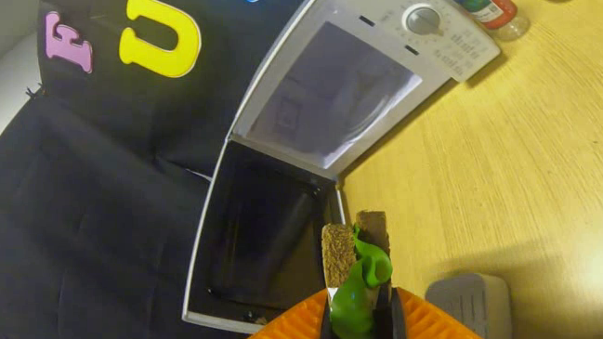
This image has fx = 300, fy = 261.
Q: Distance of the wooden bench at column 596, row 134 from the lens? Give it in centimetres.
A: About 17.2 centimetres from the camera.
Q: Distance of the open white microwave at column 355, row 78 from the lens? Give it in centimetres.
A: About 40.9 centimetres from the camera.
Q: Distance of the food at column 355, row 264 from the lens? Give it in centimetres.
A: About 12.3 centimetres from the camera.
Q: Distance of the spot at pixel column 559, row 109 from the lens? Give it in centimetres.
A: About 21.6 centimetres from the camera.
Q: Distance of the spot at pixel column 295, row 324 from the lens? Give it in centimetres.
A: About 10.4 centimetres from the camera.
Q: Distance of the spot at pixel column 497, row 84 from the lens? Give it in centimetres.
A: About 30.5 centimetres from the camera.
